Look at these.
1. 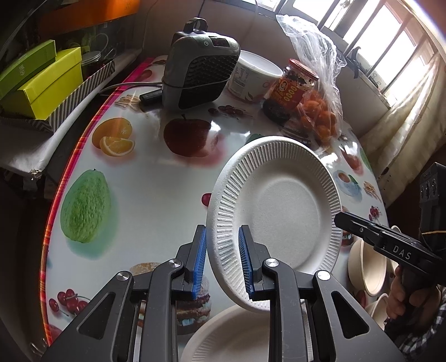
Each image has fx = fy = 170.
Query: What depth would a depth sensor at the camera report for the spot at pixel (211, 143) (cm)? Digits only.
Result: 25.0
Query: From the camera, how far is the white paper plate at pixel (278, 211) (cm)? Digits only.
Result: 15.3
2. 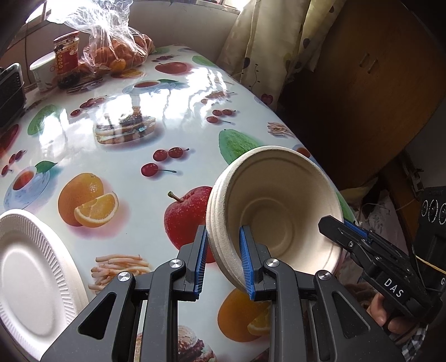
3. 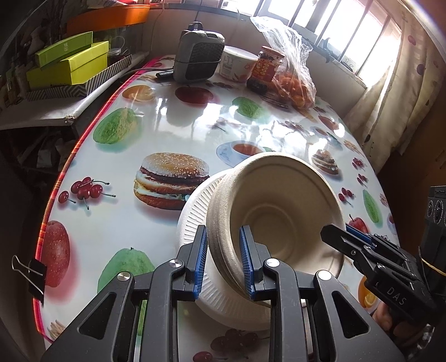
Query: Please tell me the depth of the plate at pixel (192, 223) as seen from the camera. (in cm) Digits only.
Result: 15.1
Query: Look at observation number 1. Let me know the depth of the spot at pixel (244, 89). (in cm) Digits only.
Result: 31.1
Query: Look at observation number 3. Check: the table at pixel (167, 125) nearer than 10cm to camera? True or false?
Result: false
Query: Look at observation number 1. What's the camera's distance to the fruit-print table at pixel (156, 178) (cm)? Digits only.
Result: 19.9
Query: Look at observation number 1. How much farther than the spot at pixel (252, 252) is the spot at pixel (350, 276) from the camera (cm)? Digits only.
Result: 11.4
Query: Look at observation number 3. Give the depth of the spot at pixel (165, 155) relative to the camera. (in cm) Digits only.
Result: 21.9
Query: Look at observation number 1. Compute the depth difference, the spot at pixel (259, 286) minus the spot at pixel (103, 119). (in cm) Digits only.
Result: -14.4
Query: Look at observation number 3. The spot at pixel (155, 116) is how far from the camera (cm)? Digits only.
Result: 25.5
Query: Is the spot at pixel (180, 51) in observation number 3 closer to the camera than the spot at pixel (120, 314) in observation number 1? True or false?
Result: false
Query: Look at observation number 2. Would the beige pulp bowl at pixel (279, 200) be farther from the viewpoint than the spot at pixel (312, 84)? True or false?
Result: false
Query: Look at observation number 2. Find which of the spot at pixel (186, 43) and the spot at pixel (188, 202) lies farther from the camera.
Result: spot at pixel (186, 43)
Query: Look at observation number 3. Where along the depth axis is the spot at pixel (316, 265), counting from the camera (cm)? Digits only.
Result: 13.0
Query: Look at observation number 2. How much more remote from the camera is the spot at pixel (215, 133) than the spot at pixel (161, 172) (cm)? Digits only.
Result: 6.3
